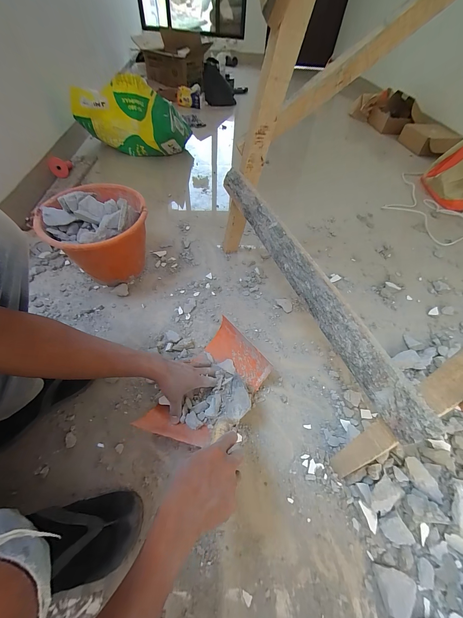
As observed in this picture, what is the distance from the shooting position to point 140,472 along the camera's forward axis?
47.9 centimetres

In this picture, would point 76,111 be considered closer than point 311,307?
No

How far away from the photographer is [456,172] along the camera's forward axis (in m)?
1.073

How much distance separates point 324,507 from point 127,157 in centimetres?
192.5

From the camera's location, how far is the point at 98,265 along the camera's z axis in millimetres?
654

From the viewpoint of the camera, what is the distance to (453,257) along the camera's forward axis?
0.924 meters

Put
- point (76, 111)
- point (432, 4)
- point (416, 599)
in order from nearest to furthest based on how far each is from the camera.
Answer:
point (416, 599), point (432, 4), point (76, 111)

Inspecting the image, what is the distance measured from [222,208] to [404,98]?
157.5 cm

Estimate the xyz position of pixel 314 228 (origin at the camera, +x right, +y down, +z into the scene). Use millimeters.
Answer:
(350, -337, 1006)

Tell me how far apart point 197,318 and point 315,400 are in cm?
38.7

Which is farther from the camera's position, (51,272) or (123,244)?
(51,272)

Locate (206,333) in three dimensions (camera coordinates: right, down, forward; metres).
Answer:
(-0.070, 0.069, 0.679)

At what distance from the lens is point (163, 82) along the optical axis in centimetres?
211.1

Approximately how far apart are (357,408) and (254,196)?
0.560 m

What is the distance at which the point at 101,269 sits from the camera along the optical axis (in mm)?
671

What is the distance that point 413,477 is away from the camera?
0.464 m

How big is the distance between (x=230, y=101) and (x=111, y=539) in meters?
2.671

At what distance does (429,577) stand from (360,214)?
1112 mm

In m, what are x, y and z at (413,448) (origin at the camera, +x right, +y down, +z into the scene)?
(0.404, 0.311, 0.532)

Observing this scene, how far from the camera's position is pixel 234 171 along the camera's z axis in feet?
2.078

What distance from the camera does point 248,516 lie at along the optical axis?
450 mm

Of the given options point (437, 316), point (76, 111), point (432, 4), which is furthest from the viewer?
point (76, 111)

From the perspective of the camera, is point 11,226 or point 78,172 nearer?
point 11,226
